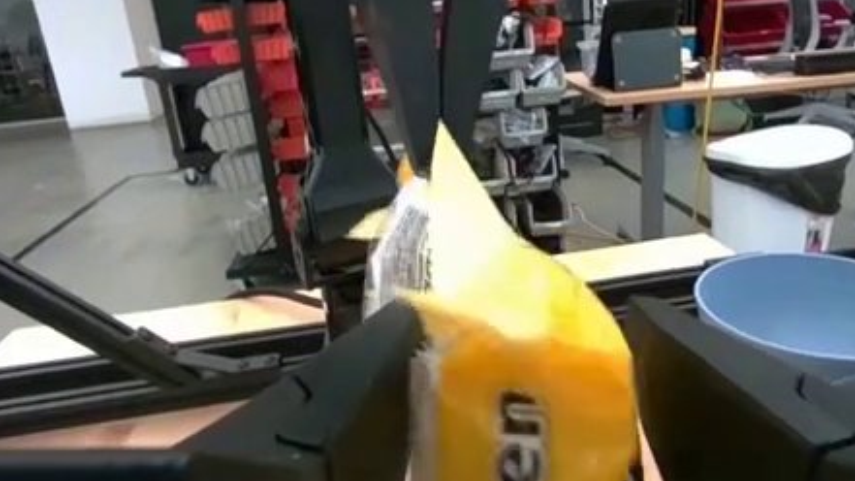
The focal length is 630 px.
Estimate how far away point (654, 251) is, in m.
0.648
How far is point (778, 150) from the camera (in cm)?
189.3
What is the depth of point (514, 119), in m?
2.089
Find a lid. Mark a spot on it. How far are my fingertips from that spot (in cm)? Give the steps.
Where the fingertips would meet: at (521, 319), depth ≈ 10.9 cm
Lid: at (782, 148), depth ≈ 190.8 cm
Ahead = object depth − fingertip depth = 190.8 − 10.9 = 179.9 cm
Right of the fingertips ≈ 97.5 cm
Down from the fingertips ≈ -21.6 cm
Distance = √(ahead² + right² + down²) = √(179.9² + 97.5² + (-21.6)²) = 205.8 cm
